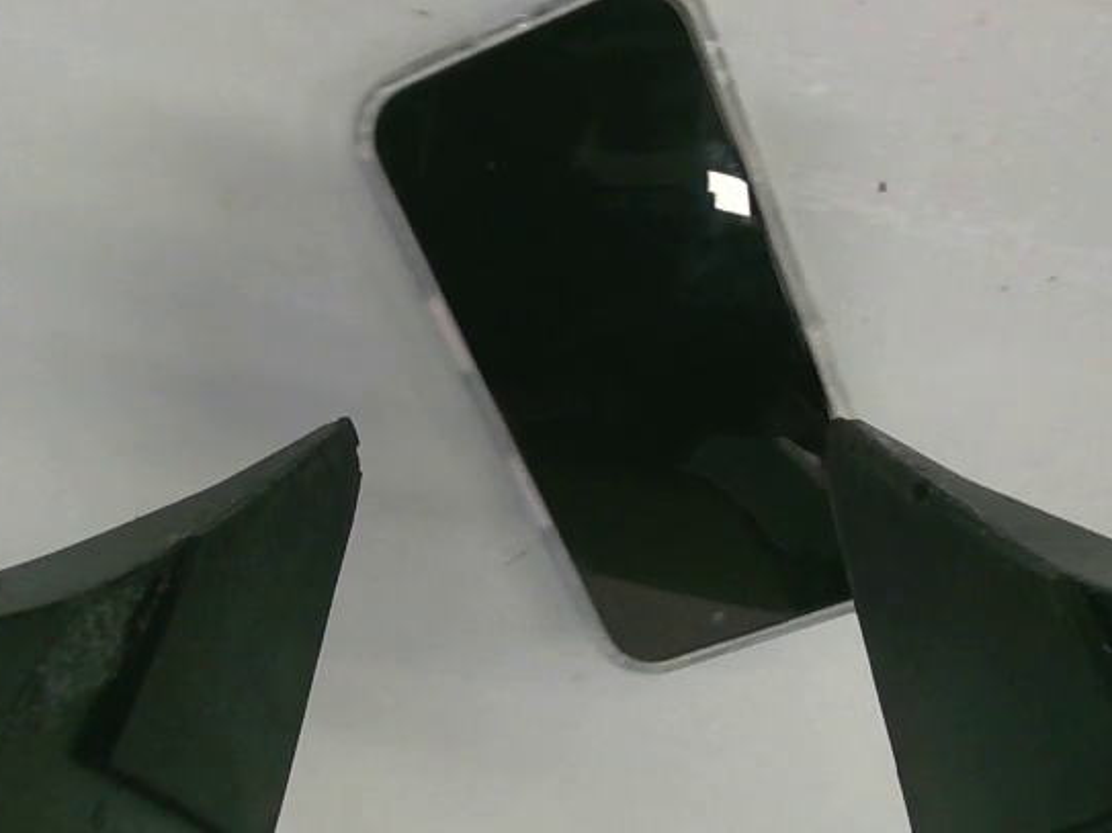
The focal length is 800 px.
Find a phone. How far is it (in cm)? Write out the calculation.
Pixel: (580, 207)
Edges: (508, 25), (766, 634)
Size in the image = sqrt((766 - 508)^2 + (634 - 25)^2) = 661 px
Real size: about 15.5 cm
Distance = focal length * real size / size in the image = 800 * 15.5 / 661 = 18.8 cm
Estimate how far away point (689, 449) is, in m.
0.187
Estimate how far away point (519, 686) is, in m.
0.212
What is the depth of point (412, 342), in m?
0.183
